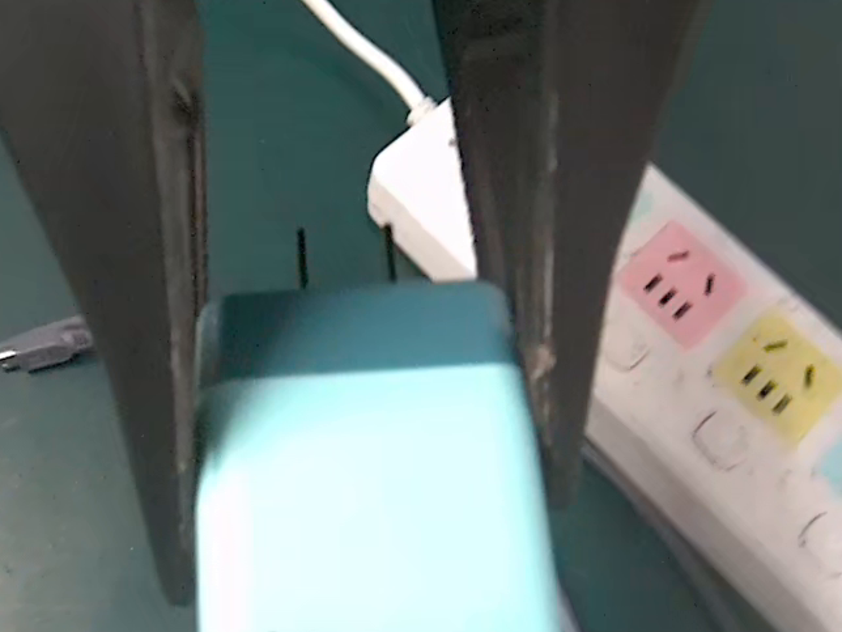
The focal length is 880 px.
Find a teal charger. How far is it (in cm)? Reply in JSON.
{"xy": [378, 565], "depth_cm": 9.1}
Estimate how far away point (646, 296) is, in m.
0.303
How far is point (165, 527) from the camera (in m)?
0.101
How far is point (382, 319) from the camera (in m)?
0.102
